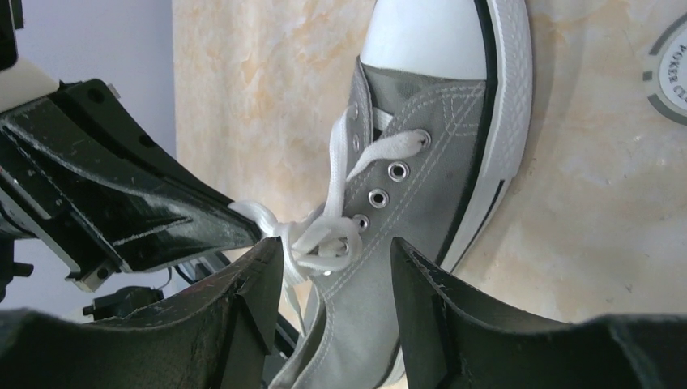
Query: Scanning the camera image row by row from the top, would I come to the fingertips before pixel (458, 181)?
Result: No.
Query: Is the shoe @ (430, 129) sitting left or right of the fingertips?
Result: Right.
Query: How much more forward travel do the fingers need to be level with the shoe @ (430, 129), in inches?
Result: About 1.3 in.
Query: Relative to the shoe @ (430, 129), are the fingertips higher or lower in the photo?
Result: Lower.
